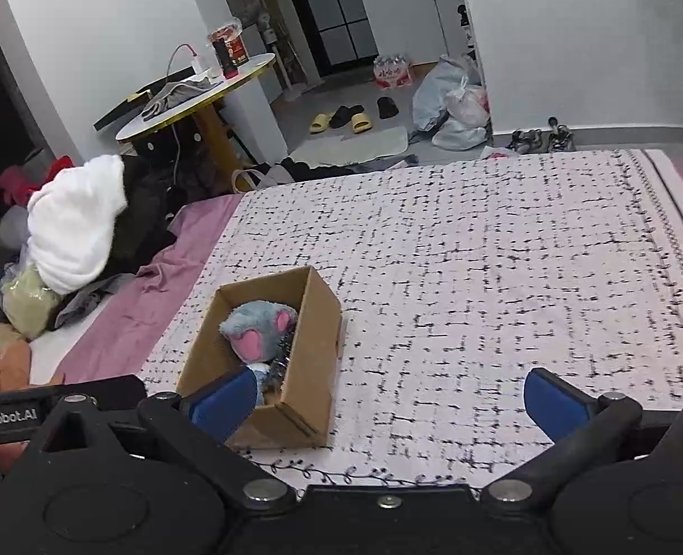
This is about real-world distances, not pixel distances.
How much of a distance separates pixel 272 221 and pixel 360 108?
1.80 meters

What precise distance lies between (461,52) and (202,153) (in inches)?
73.09

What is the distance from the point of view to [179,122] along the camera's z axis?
150.8cm

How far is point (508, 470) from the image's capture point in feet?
1.12

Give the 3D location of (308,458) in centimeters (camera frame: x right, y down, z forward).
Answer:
(-3.9, 19.6, 42.4)

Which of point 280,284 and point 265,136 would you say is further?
point 265,136

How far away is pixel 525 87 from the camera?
141.0 centimetres

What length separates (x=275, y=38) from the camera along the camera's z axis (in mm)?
2973

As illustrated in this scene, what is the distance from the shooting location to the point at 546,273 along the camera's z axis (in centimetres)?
50.3

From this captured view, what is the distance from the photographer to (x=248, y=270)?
74.4 centimetres

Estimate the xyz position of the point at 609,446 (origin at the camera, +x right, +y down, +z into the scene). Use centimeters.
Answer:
(5.1, 3.4, 6.4)

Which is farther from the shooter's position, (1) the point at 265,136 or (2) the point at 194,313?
(1) the point at 265,136

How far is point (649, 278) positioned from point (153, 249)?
3.292 ft

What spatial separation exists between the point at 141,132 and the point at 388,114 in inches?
62.36

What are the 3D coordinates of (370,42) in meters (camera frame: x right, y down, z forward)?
(0.193, -1.920, 3.030)

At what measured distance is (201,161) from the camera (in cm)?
167.2

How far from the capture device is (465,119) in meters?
1.62

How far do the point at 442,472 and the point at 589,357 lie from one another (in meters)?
0.20

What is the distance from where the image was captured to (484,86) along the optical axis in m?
1.55

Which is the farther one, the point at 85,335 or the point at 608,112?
the point at 608,112

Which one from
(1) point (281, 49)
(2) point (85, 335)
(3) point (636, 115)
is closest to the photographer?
(2) point (85, 335)

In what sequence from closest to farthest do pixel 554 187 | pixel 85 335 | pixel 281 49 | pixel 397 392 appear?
pixel 397 392 < pixel 554 187 < pixel 85 335 < pixel 281 49

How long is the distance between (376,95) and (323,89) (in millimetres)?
707
